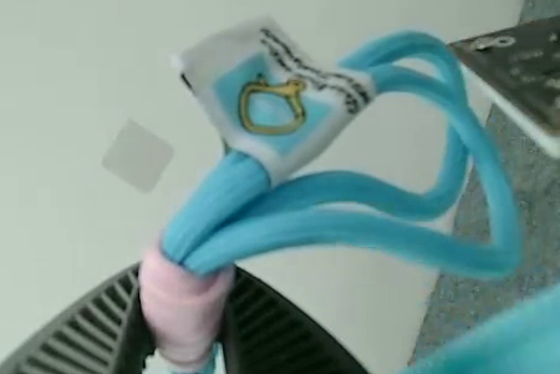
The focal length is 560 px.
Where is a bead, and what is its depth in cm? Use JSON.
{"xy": [182, 304], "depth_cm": 10.4}
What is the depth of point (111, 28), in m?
0.584
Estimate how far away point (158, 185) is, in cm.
58.5
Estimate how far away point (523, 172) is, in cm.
56.1
